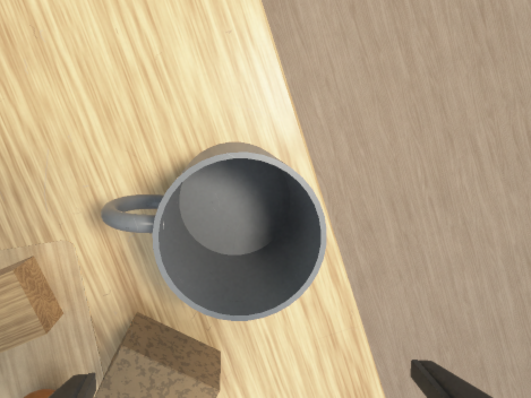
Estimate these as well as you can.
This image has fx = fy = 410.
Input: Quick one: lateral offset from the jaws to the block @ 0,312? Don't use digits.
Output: Left by six inches
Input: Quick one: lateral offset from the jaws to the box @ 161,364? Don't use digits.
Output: Left by two inches
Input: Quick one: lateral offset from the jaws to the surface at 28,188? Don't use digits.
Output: Left by six inches
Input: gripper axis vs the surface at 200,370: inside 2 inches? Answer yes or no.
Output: No
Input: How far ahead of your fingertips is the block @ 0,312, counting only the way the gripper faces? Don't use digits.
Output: Seven inches
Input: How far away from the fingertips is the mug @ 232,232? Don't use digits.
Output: Eight inches
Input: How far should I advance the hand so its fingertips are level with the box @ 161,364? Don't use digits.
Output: Six inches
